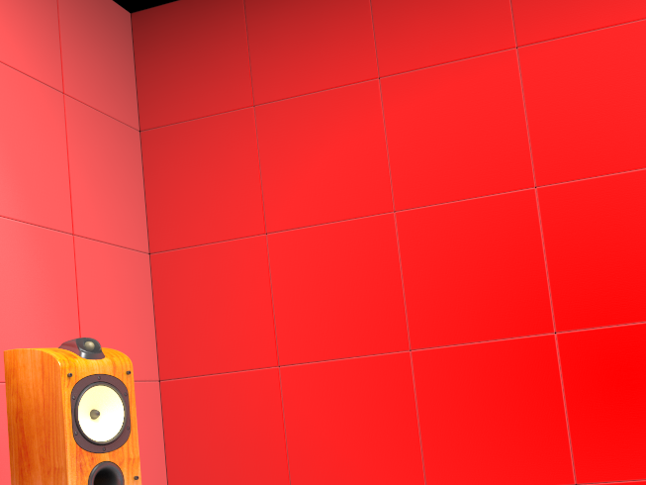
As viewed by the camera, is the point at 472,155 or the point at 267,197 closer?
the point at 472,155

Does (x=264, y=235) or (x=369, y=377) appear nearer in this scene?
(x=369, y=377)

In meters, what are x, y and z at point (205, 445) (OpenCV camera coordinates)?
(-0.44, 0.76, 3.27)

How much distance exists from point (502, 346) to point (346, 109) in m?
1.04

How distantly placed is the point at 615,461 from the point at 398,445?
724mm

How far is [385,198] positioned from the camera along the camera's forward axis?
3.17 metres

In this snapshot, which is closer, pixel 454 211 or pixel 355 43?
pixel 454 211

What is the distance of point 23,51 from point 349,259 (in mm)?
1297

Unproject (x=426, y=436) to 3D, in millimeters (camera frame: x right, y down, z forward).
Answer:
(359, 672, 2995)

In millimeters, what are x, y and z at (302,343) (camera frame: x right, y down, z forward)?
(-76, 371, 3195)

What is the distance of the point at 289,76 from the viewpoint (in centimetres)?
337

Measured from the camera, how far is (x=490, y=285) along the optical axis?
9.84 ft

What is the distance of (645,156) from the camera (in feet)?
9.49

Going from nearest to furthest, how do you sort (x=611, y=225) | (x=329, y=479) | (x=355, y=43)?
(x=611, y=225) < (x=329, y=479) < (x=355, y=43)

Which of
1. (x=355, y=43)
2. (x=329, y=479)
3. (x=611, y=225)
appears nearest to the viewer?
(x=611, y=225)

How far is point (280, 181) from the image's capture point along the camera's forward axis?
3.32m

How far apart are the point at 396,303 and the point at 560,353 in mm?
590

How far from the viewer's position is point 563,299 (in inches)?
115

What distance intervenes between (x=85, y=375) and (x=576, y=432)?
164 cm

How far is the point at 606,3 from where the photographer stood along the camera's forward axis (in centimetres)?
301

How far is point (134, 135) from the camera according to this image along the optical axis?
350 cm

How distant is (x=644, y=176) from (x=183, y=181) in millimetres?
1697

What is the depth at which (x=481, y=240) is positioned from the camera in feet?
9.94
